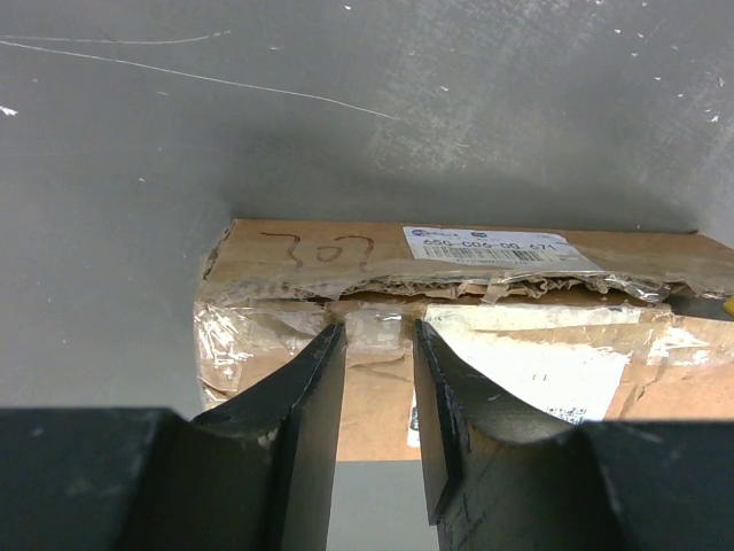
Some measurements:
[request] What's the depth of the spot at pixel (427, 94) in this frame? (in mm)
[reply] 183 millimeters.
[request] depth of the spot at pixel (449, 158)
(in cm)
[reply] 19.7 centimeters.
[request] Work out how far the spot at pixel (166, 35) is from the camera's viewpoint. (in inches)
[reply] 6.5 inches.
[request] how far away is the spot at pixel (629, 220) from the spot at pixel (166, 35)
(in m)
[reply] 0.219 meters.
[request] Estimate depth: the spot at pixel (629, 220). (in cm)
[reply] 21.9 centimeters.
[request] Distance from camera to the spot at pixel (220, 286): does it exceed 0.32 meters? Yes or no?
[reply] No.
